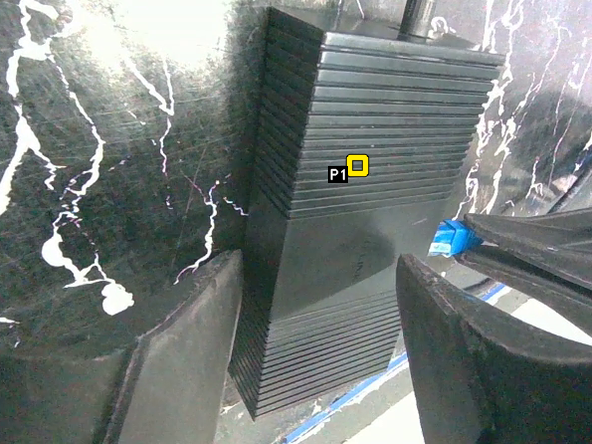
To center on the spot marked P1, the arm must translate right.
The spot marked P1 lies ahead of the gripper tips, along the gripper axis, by 0.6 centimeters.
